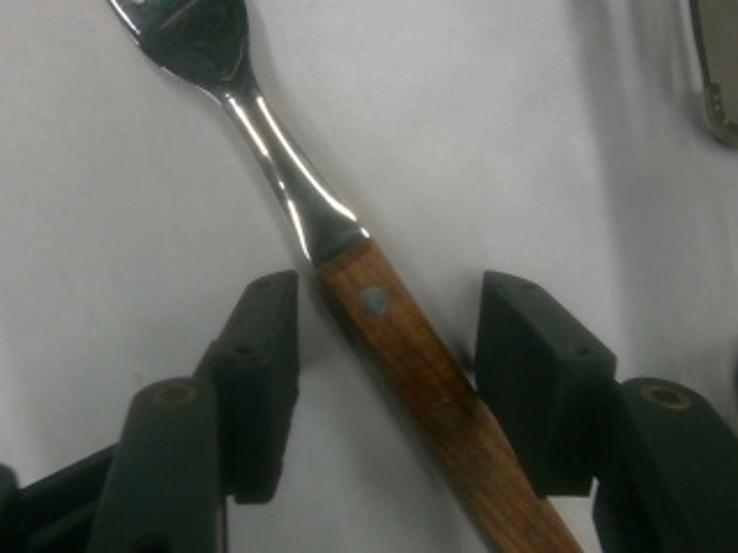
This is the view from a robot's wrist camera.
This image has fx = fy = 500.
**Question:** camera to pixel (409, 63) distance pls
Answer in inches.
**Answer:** 4.1

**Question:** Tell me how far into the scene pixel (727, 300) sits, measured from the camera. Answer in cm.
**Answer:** 11.4

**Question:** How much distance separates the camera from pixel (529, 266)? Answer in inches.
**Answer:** 4.4

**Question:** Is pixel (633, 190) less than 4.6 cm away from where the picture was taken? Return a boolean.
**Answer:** False

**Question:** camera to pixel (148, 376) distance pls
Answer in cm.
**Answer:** 10.8

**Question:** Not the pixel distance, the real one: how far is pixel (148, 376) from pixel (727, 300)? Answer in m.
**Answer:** 0.129

